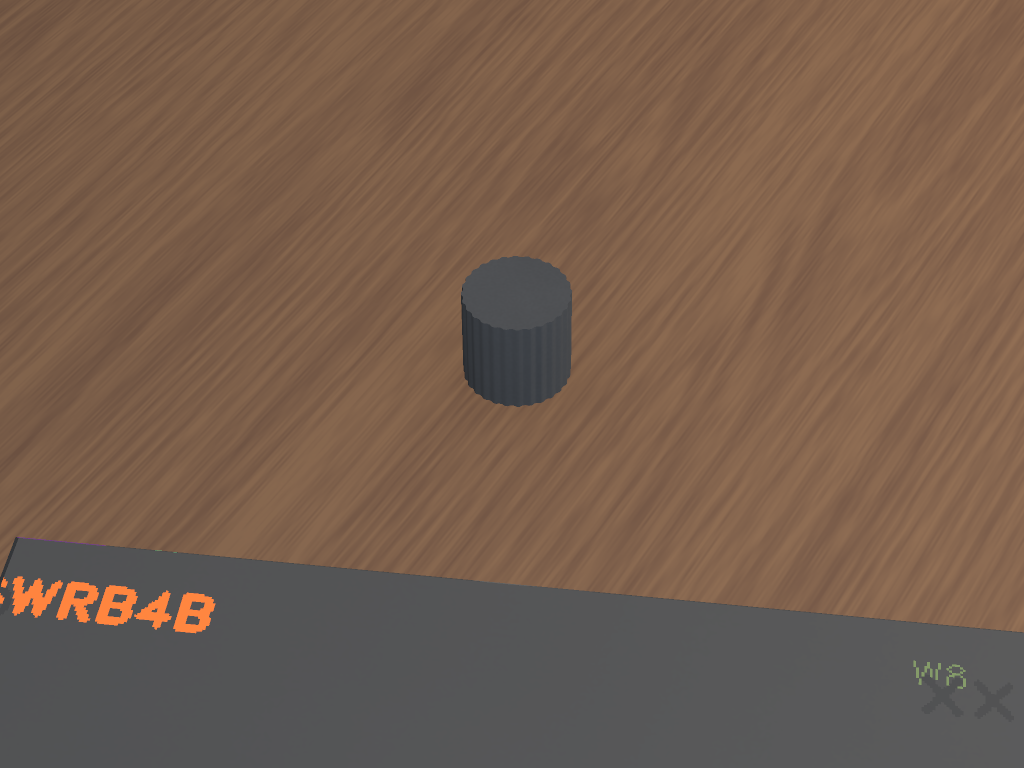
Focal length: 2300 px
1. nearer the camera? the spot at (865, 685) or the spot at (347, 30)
spot at (865, 685)
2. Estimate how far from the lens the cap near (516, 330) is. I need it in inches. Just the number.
21.1
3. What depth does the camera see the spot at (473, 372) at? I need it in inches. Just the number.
21.8
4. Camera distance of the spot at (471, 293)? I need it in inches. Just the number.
21.5
